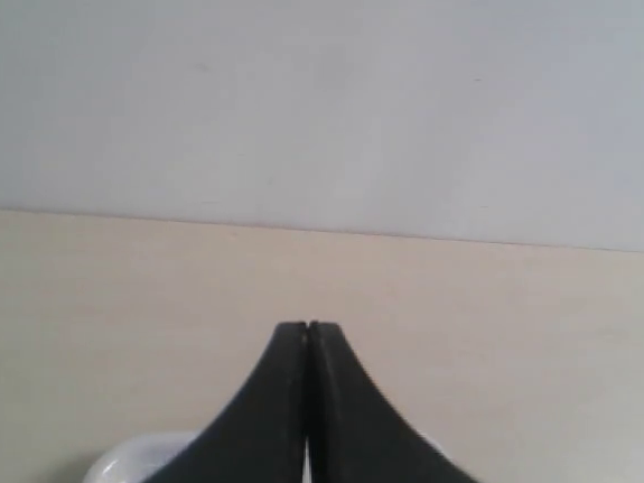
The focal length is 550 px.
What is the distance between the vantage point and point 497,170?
0.522 meters

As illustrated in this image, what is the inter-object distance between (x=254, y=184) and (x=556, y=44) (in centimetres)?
26.8

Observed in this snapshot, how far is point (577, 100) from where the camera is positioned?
1.642 ft

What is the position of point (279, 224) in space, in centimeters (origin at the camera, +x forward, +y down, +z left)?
(46.6, -1.4, 3.6)

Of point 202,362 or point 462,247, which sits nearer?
point 202,362

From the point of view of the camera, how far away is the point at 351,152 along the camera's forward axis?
17.40 inches

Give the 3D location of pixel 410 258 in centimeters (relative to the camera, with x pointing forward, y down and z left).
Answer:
(51.5, 1.5, -8.2)

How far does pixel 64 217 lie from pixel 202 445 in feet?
1.180

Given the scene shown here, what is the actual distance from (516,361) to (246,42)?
0.306 meters

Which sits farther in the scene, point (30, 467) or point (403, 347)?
point (403, 347)

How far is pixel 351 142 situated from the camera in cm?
43.5

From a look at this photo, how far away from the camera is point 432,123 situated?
1.489 feet

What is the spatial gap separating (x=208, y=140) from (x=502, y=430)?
0.274m

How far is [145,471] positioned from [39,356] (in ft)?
0.286

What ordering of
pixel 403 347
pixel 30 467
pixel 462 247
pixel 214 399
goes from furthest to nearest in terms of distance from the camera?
pixel 462 247
pixel 403 347
pixel 214 399
pixel 30 467

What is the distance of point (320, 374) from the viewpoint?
0.308 ft

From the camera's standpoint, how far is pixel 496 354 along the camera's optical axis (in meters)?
0.431

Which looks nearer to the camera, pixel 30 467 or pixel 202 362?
pixel 30 467

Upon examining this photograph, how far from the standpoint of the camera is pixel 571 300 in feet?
1.804

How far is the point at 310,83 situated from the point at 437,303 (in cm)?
20.8

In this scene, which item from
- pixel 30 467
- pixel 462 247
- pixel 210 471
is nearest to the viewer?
pixel 210 471

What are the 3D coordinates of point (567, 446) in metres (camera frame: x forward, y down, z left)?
(0.371, 0.132, -0.158)

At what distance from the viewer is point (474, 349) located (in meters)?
0.427
